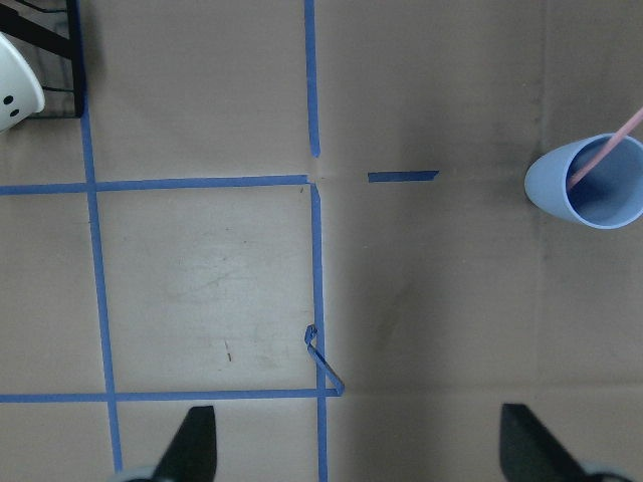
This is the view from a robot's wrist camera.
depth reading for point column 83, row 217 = 50.0 cm
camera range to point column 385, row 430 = 52.8 cm
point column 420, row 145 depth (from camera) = 48.2 cm
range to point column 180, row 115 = 48.3 cm
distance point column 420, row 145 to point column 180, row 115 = 25.1 cm
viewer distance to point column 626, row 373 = 51.3 cm
